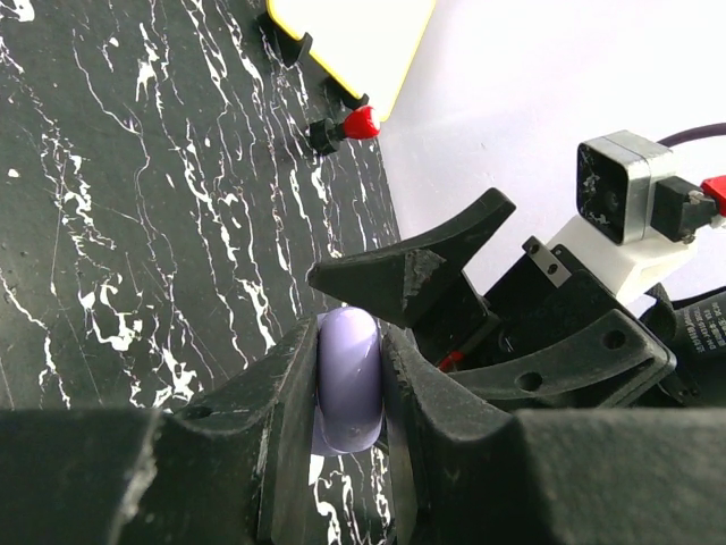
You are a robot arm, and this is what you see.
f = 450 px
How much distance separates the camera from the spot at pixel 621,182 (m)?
0.186 m
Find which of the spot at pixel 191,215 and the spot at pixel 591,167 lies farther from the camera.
The spot at pixel 191,215
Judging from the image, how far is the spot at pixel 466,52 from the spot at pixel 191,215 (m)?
0.553 m
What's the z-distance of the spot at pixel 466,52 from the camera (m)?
0.685 m
